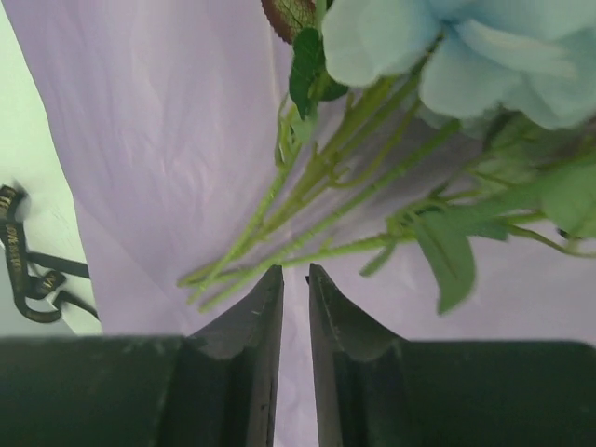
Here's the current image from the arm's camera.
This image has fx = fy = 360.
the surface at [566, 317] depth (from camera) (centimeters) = 17.4
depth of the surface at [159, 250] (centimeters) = 33.6
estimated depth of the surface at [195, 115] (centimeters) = 23.3
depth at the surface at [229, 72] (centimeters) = 20.5
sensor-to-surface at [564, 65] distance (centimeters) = 8.1
